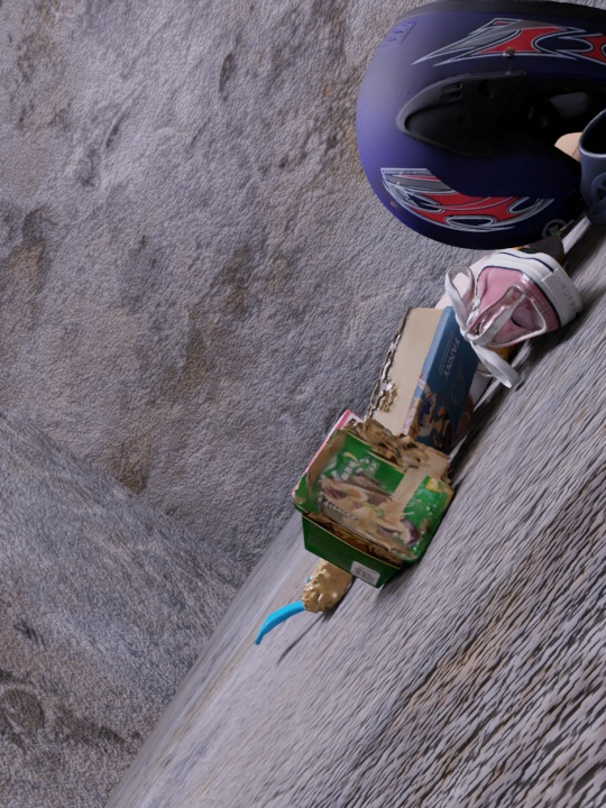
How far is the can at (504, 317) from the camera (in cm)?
111.7
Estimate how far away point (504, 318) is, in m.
0.91
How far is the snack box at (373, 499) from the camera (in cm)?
90.2
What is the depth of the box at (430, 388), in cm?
100.2
